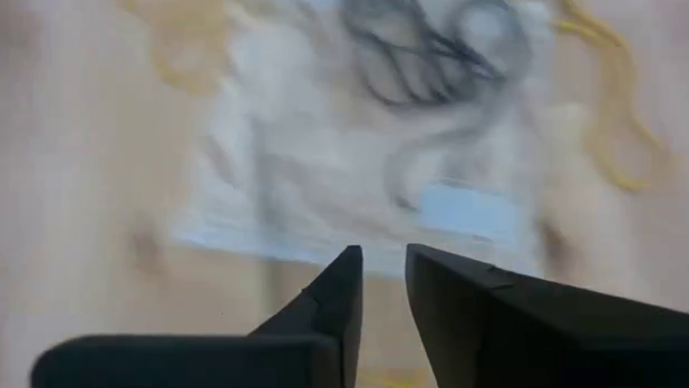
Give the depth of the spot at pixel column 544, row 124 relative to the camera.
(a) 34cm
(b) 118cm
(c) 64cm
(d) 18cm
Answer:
(d) 18cm
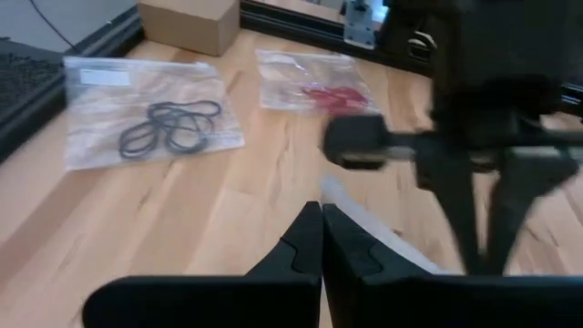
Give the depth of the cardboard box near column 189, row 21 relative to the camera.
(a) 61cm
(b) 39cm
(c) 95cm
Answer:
(b) 39cm
